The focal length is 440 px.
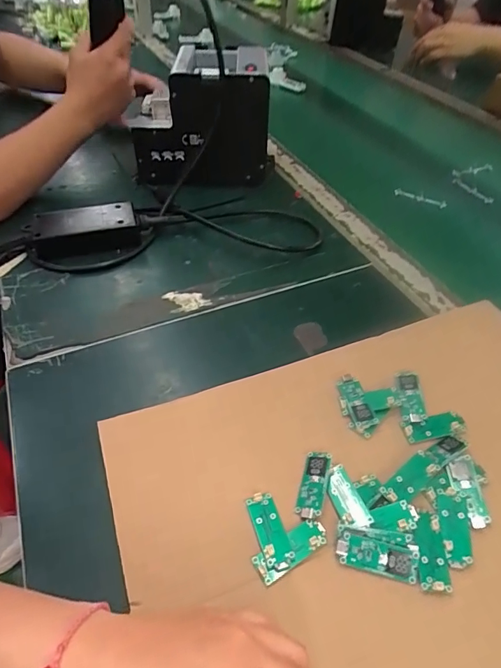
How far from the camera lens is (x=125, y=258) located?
0.512 m

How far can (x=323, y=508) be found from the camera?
0.309 meters

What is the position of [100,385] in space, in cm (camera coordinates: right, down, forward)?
(-14.2, 4.8, 41.9)

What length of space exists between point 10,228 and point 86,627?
1.499 feet

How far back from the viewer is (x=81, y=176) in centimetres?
63.5

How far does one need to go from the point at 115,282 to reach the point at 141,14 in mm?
927

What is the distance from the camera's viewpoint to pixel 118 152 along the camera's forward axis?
0.682m

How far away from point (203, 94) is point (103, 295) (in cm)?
28.1

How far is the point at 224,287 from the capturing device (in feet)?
1.594

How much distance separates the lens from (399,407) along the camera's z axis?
1.191 ft

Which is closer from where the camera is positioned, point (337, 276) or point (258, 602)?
point (258, 602)

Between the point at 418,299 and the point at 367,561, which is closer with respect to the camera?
the point at 367,561

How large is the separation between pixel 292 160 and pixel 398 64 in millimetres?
854

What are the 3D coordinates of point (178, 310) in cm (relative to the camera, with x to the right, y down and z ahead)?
(-7.4, -2.5, 45.8)

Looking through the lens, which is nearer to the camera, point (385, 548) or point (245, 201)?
point (385, 548)

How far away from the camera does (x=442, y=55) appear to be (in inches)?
42.26

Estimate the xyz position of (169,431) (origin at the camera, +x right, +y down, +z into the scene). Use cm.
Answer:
(-6.6, 7.9, 36.1)

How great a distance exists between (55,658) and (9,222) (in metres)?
0.482

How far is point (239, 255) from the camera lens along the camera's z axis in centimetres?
51.9

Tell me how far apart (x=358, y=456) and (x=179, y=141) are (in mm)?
461

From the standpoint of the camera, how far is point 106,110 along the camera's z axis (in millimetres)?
596

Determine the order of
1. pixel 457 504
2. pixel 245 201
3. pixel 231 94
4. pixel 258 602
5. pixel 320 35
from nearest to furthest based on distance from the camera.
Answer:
pixel 258 602 < pixel 457 504 < pixel 231 94 < pixel 245 201 < pixel 320 35

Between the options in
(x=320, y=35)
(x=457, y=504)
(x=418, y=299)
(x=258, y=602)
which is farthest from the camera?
(x=320, y=35)
